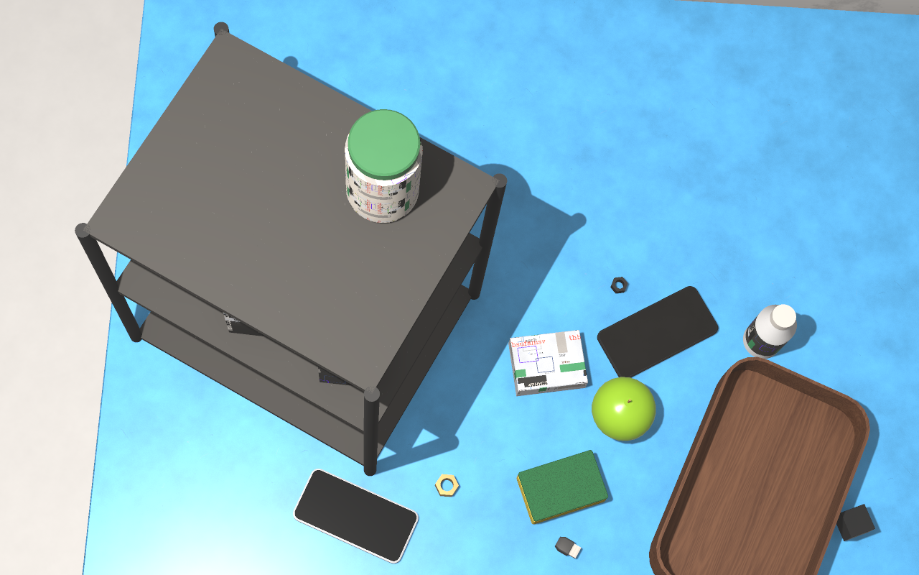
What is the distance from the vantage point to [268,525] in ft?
6.425

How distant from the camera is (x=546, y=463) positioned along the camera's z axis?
200.3cm

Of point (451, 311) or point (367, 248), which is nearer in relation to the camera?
point (367, 248)

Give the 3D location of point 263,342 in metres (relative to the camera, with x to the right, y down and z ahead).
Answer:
(-0.227, 0.063, 1.813)

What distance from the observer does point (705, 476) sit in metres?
2.007

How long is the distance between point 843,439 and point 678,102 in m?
0.510

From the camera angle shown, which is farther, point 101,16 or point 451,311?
point 101,16

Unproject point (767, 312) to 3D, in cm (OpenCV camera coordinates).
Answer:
(39.0, 3.1, 198.3)

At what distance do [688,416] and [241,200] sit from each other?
0.698 meters

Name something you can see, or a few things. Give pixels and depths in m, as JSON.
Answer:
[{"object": "jar", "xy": [383, 165], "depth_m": 1.529}, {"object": "plug", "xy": [567, 547], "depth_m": 1.958}]

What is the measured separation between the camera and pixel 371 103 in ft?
7.014

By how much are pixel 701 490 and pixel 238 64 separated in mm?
801

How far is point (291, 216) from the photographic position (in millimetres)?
1650

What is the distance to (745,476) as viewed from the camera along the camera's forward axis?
2009 millimetres

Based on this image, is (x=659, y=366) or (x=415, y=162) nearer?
(x=415, y=162)

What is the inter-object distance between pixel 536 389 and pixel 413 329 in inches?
9.66

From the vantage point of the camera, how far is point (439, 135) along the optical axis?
2130mm

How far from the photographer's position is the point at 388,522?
6.431 ft
